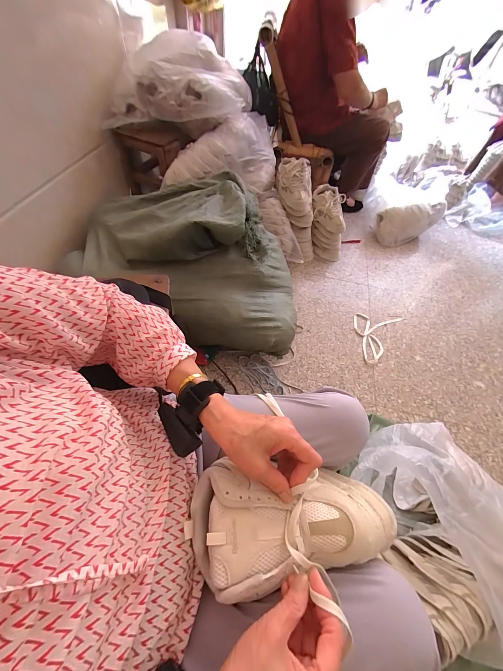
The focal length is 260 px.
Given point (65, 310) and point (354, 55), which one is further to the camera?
point (354, 55)

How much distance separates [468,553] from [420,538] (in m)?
0.11

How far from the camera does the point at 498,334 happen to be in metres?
1.14

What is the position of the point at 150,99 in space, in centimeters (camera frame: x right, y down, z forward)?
(-31.0, -72.6, 81.3)

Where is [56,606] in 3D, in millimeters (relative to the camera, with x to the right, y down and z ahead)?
(-135, 188, 183)

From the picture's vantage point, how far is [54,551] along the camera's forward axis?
0.18 m

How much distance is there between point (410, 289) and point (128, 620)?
1429 mm

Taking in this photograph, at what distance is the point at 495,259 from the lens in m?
1.46

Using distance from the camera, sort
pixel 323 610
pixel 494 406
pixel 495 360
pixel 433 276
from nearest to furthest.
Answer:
pixel 323 610
pixel 494 406
pixel 495 360
pixel 433 276

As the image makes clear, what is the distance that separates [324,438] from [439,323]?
1096 mm

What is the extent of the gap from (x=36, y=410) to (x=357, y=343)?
103.8 centimetres

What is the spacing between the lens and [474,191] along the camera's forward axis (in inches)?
65.95

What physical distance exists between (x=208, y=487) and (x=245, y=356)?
0.68 metres

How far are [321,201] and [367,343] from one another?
0.66 m

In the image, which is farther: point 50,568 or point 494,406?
point 494,406

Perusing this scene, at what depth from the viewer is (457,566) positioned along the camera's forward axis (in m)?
0.60

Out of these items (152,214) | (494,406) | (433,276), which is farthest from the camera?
(433,276)

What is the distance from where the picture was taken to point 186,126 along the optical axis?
888mm

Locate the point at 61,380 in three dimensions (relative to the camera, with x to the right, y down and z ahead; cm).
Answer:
(-19.3, 4.6, 27.0)

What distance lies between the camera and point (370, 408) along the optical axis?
3.006ft

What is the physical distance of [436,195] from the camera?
162.9cm

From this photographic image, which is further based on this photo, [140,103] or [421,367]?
[421,367]

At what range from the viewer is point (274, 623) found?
0.23 m
